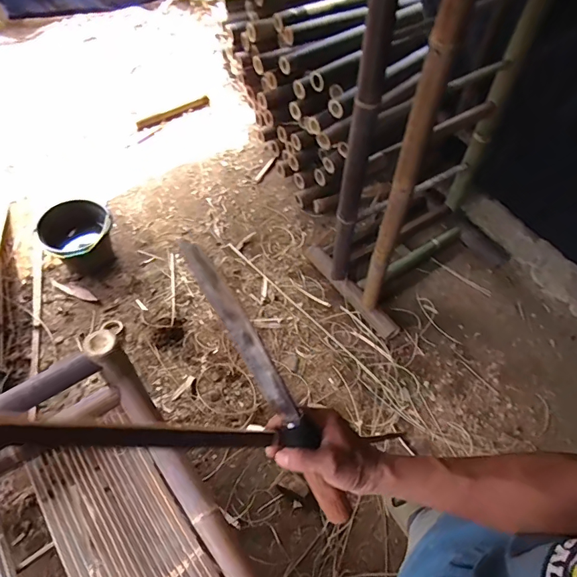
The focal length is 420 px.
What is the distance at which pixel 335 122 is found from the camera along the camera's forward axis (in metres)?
1.700

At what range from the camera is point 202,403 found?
1440 mm

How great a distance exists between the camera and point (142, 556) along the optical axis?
92.5 cm

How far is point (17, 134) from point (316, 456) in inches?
96.78

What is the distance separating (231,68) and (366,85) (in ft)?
5.211

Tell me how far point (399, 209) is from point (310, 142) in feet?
2.625

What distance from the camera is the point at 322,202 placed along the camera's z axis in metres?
1.900

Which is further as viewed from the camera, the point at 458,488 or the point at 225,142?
the point at 225,142

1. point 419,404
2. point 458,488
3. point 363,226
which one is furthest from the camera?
point 363,226

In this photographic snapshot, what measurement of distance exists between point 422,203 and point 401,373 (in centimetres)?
83.7

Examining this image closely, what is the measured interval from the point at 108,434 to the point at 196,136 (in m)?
1.613

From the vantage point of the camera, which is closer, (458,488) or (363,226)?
(458,488)

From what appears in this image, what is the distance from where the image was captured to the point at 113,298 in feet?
5.435

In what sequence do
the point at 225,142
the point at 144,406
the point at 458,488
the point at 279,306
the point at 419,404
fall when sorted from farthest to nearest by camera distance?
the point at 225,142 > the point at 279,306 > the point at 419,404 > the point at 144,406 > the point at 458,488

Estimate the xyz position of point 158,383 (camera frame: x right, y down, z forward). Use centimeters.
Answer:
(-45.2, 33.1, 147.5)

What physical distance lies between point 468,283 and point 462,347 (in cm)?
30.0

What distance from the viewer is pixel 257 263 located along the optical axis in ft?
5.848

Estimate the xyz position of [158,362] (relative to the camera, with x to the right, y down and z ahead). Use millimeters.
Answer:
(-466, 266, 1530)

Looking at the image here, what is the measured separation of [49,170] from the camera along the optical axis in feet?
6.496

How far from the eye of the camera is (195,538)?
953 millimetres

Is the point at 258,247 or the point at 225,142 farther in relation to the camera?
the point at 225,142

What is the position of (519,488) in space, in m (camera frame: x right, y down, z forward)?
(0.214, 0.186, 0.393)

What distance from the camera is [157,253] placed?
1.787 meters
